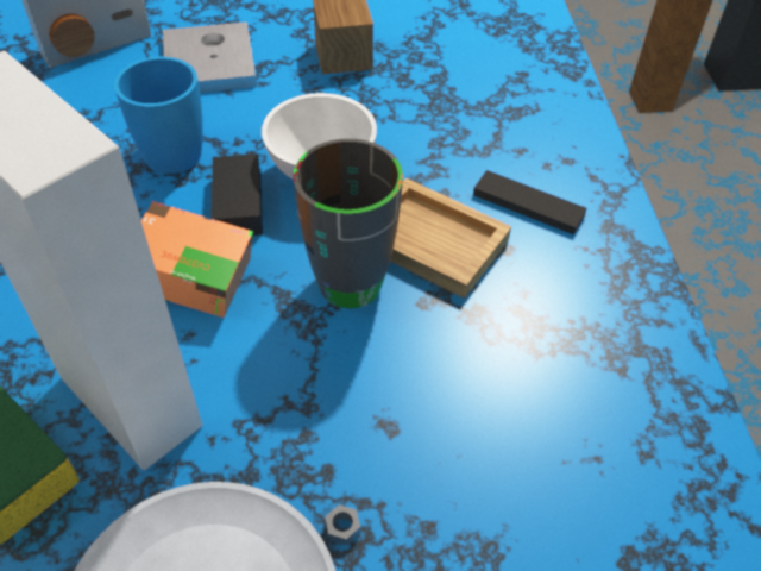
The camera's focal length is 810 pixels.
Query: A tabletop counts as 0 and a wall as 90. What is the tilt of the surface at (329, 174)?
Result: 87 degrees
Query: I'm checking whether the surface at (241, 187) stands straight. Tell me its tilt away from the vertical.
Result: 90 degrees
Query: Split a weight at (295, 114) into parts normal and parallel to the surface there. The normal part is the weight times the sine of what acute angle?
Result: 17 degrees
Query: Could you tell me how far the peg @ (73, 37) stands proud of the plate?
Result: 0.009 m
